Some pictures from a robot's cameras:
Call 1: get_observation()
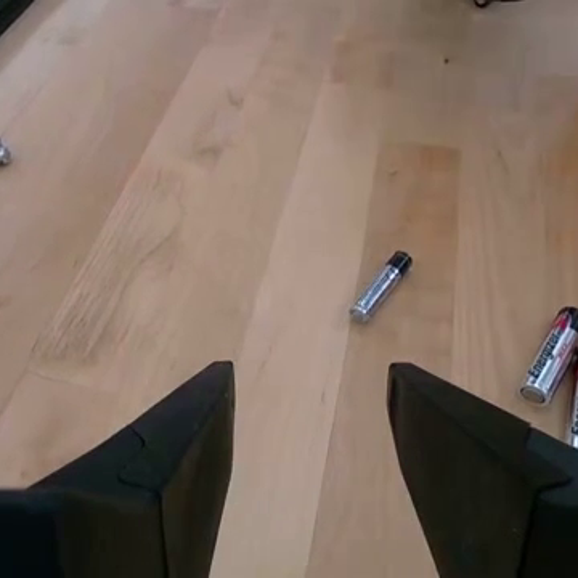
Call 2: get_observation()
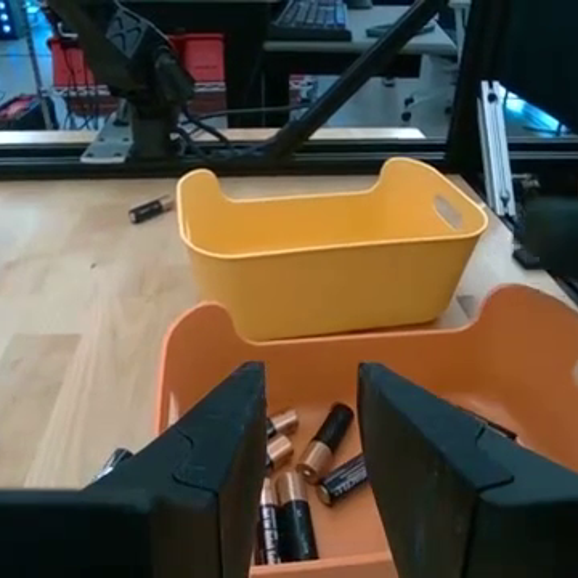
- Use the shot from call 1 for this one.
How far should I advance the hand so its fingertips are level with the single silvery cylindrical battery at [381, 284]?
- Something like 142 mm.
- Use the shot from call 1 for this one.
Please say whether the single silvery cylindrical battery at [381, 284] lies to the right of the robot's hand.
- Yep.
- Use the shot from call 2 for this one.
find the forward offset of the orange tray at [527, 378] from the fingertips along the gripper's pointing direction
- Approx. 154 mm.
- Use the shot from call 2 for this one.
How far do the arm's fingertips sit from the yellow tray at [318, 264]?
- approx 213 mm
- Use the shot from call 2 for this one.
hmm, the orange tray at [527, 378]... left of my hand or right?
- I'd say right.
